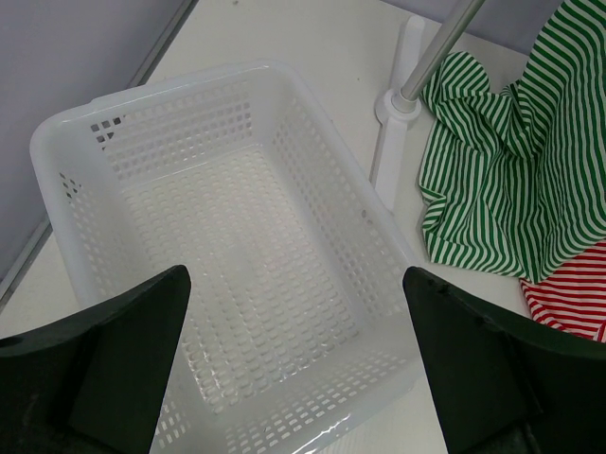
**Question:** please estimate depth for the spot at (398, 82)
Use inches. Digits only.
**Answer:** 21.0

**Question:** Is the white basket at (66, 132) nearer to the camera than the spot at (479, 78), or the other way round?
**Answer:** white basket at (66, 132)

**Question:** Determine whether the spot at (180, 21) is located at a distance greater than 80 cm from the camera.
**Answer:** No

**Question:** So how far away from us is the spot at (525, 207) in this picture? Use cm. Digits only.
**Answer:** 46.7

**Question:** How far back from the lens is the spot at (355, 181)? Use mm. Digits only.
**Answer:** 355

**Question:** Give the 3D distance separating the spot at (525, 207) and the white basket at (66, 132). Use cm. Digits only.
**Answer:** 51.9

